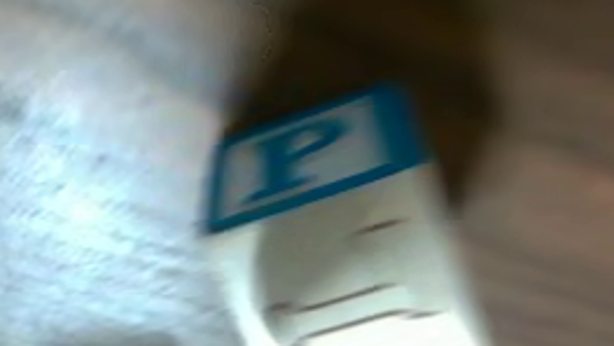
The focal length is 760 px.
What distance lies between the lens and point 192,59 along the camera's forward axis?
0.120m

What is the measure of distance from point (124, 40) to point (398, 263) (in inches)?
2.13

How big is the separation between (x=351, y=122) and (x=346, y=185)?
1.8 centimetres

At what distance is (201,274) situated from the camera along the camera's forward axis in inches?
5.46

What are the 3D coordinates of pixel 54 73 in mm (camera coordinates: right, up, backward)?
(-41, 16, -120)

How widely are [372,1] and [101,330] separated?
80 millimetres

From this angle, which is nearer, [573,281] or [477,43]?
[477,43]

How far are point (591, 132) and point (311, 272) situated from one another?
0.054 m

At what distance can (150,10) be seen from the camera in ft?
0.380

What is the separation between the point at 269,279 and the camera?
0.101 m

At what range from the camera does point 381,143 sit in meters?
0.105

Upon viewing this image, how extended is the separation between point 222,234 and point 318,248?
0.041 feet

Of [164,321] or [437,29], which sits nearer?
[437,29]

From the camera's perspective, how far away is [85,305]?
0.463ft

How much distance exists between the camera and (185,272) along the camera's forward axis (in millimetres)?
138

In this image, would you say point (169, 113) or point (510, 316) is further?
point (510, 316)

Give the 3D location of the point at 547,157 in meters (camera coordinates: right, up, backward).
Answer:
(0.037, 0.002, -0.130)

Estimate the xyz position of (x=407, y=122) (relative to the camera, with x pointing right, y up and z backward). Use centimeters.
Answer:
(1.3, 0.7, -10.8)

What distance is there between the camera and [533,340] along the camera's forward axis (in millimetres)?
147

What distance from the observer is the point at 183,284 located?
140 millimetres

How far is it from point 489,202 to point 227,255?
5.2 centimetres
